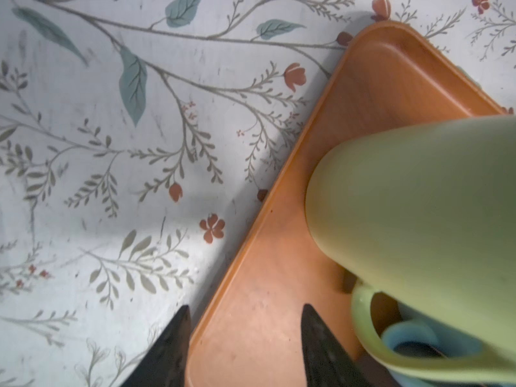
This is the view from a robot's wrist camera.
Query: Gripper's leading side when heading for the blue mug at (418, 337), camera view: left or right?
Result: Right
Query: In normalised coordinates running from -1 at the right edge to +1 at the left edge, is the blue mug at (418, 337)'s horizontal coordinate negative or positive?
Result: Negative
